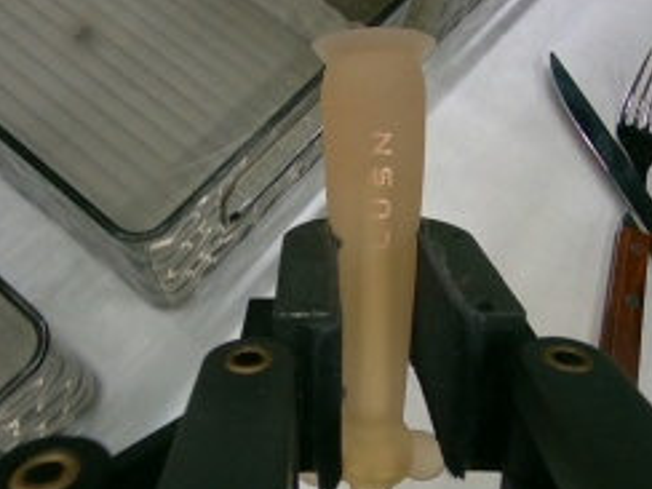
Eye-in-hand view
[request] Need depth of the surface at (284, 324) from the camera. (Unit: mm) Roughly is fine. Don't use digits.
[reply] seventy-four millimetres
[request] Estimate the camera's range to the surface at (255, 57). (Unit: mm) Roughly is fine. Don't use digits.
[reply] two hundred eighty-six millimetres
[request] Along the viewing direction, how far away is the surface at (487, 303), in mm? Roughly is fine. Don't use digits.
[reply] seventy-six millimetres
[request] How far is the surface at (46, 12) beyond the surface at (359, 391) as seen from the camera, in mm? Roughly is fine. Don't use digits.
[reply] one hundred ninety-three millimetres
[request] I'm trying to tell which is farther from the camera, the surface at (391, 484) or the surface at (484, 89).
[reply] the surface at (484, 89)
